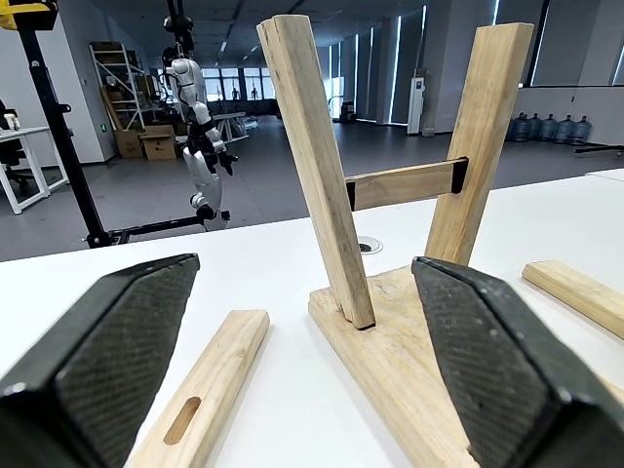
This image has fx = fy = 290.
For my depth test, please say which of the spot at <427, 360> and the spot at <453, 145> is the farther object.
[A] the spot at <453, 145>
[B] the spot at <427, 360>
[A] the spot at <453, 145>
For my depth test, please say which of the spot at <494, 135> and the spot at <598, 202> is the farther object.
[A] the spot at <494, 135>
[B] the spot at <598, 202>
[B] the spot at <598, 202>
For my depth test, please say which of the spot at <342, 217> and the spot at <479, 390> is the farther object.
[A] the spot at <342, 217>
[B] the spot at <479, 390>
[A] the spot at <342, 217>
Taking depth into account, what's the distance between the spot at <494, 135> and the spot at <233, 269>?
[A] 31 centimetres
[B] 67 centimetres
[A] 31 centimetres
